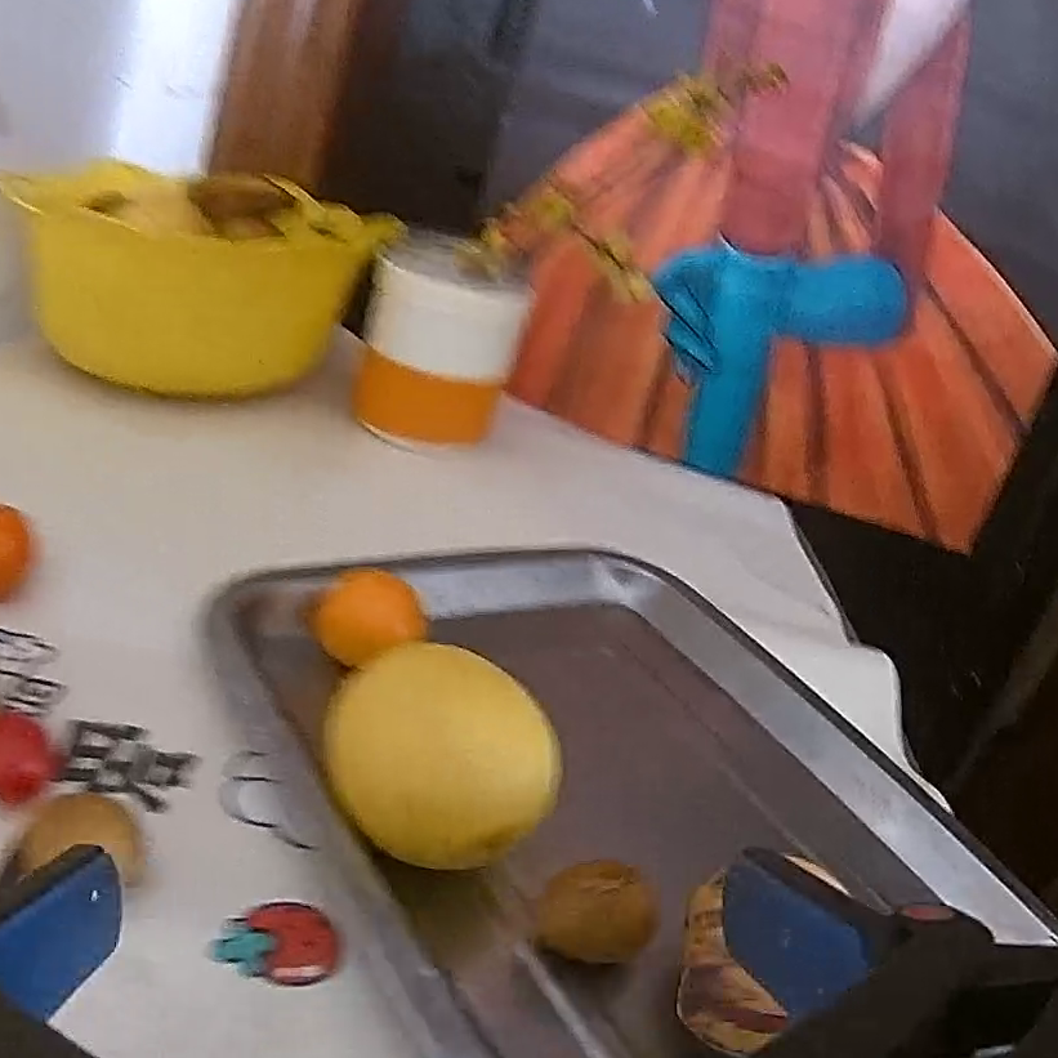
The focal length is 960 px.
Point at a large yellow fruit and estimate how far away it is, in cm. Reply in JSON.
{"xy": [446, 763], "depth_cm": 22.7}
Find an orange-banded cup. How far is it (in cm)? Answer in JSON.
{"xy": [446, 321], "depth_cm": 46.0}
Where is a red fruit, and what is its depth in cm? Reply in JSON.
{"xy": [9, 757], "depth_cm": 22.1}
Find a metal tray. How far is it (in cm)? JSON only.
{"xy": [696, 751], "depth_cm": 31.5}
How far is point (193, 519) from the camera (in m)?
0.380
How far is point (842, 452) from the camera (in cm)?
85.8
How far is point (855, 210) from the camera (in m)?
0.738
